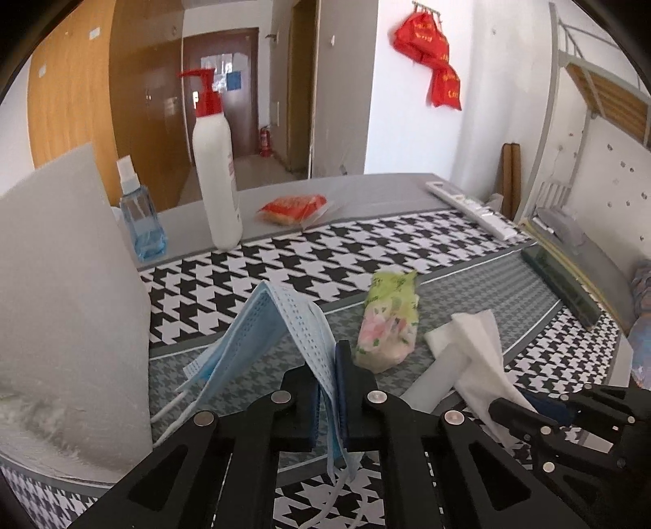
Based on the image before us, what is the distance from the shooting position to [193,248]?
262 mm

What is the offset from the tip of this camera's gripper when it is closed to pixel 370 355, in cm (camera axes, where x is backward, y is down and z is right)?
(-2.3, 1.1, 2.8)

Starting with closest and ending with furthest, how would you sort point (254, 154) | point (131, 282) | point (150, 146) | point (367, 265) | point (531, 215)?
point (131, 282), point (367, 265), point (531, 215), point (150, 146), point (254, 154)

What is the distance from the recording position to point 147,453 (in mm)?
93

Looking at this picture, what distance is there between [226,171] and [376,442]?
238 millimetres

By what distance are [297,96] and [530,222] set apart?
229.4cm

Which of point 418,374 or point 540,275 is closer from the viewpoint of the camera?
point 418,374

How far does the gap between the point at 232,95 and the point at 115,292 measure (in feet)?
11.84

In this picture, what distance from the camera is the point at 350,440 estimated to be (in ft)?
0.21

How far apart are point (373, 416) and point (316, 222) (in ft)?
0.86

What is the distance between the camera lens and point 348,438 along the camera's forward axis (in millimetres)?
64

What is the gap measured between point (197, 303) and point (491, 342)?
0.25m

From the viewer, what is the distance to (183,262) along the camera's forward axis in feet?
0.80

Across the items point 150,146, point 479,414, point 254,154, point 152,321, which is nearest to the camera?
point 479,414

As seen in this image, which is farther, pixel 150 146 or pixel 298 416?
pixel 150 146

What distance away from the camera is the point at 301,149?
2.39 m

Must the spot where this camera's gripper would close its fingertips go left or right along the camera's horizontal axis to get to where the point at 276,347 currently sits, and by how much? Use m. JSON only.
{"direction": "left", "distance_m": 0.037}

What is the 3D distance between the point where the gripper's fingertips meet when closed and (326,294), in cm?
9.0

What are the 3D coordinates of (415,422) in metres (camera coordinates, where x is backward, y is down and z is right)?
(-0.063, 0.042, 0.026)

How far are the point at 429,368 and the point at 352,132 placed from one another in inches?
54.99

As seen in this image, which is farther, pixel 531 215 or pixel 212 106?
pixel 531 215

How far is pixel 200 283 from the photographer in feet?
0.72

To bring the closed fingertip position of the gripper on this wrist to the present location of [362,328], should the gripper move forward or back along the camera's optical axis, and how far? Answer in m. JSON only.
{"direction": "forward", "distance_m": 0.031}

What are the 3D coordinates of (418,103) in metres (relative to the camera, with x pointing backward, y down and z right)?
(-1.042, -0.979, 0.496)

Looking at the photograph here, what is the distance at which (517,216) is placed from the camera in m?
1.02

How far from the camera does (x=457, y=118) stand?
116.8cm

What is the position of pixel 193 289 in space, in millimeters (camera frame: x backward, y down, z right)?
(-214, 6, -127)
